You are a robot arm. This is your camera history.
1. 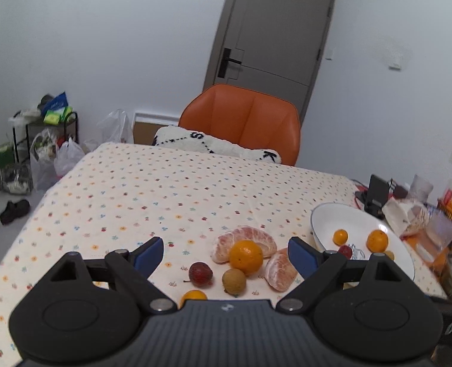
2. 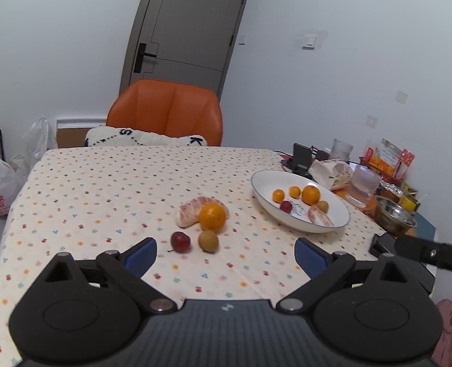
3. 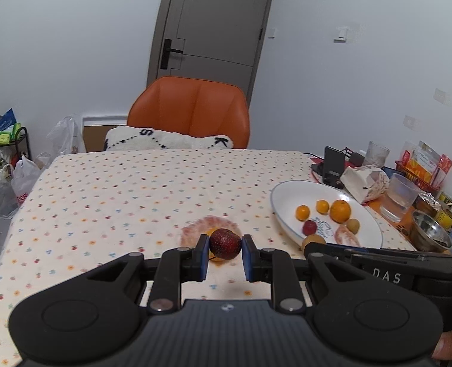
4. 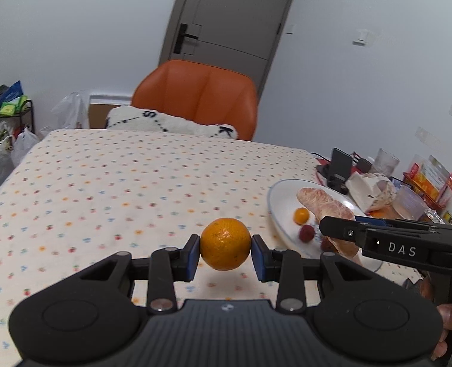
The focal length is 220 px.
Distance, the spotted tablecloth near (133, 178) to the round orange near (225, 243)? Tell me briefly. Close to 0.229 meters.
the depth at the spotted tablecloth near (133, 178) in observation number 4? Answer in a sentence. It's 0.314 meters away.
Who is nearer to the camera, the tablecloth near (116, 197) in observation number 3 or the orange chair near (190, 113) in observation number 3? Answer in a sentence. It looks like the tablecloth is nearer.
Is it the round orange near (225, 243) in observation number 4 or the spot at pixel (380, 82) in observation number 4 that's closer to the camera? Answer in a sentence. Pretty sure it's the round orange near (225, 243) in observation number 4.
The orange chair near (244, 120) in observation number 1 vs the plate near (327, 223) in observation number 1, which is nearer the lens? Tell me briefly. the plate
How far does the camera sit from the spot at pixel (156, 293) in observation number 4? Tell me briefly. Maybe 0.065 meters.
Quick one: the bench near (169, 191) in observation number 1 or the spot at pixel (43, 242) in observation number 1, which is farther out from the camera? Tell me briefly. Farther: the bench near (169, 191) in observation number 1
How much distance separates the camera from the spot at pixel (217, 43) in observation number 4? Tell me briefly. Roughly 1.414 meters.
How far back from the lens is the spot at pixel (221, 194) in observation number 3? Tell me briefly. Somewhere near 0.388 meters.
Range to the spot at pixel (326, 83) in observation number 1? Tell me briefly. Looks like 1.464 meters.
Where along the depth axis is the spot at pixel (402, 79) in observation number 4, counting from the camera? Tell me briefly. 0.673 meters or so.
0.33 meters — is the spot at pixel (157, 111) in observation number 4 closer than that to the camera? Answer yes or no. no
